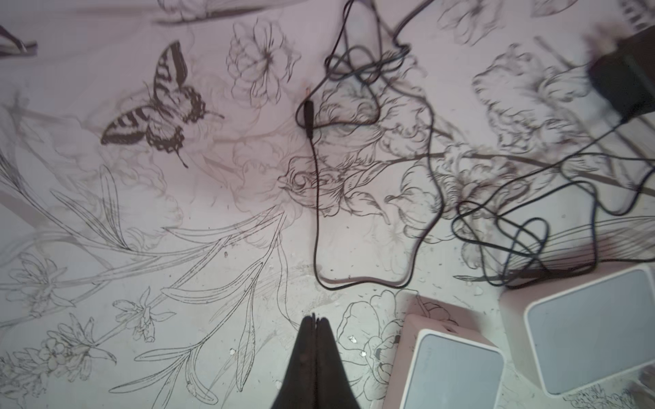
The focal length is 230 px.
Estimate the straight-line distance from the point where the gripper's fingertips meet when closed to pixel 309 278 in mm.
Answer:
88

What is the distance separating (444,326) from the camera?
176 millimetres

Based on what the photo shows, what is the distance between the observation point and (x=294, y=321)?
0.18m

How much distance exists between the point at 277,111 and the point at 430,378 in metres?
0.21

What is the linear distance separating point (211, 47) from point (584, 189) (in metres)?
0.32

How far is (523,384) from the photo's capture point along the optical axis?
18.9 cm

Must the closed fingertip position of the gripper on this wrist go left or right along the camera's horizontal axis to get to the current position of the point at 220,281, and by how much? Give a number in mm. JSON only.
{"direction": "left", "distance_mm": 72}

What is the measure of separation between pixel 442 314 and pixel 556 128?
171 mm

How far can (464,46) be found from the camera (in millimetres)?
186

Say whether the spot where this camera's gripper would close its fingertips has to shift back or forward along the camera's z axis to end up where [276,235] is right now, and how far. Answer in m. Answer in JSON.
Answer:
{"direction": "forward", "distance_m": 0.086}

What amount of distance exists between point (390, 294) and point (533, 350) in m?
0.10

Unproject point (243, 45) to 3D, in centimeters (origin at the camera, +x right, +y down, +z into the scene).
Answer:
(-5.5, -11.2, 17.8)

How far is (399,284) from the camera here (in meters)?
0.18

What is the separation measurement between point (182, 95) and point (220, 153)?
5.0cm

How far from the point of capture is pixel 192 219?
0.582 feet

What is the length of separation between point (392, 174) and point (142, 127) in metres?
0.20

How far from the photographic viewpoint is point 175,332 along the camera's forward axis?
177mm

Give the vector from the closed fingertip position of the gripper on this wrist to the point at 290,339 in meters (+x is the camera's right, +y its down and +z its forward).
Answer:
(-0.018, 0.052, 0.087)

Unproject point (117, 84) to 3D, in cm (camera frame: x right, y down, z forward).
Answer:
(-14.9, -8.2, 17.4)

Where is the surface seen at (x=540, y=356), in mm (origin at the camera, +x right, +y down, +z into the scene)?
(164, 106, 167)

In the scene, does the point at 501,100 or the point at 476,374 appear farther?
the point at 501,100

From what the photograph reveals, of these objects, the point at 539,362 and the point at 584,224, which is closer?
the point at 539,362

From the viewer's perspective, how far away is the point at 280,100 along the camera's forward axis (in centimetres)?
18.0

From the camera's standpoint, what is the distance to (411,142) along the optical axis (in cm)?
18.4
